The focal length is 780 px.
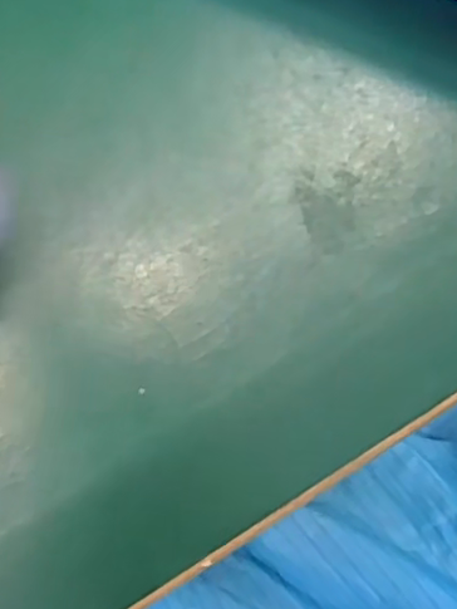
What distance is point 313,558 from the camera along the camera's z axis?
0.268 metres

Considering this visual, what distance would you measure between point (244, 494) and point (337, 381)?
47mm

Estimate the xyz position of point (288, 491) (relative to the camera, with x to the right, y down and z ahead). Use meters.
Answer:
(0.019, 0.060, 0.251)

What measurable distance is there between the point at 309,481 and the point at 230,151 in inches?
4.26

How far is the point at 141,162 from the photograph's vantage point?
246 mm

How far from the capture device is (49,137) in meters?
0.236

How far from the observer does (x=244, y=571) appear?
0.865ft

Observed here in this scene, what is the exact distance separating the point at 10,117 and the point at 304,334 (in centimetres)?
11.4

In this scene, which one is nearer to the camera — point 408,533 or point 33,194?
point 33,194

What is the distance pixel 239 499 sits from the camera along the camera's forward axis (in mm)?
247

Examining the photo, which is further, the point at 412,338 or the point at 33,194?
the point at 412,338

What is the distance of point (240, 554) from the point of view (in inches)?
10.67

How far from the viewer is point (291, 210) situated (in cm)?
25.6

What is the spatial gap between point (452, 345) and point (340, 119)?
81mm

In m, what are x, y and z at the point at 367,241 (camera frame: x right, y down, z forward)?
(0.044, -0.019, 0.261)

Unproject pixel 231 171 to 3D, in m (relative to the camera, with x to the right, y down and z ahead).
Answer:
(0.000, -0.041, 0.252)

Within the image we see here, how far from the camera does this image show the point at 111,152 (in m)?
0.243

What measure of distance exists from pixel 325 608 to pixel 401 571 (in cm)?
3.1

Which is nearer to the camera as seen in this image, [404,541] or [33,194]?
[33,194]

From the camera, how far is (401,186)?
0.863ft

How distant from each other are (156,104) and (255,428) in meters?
0.106
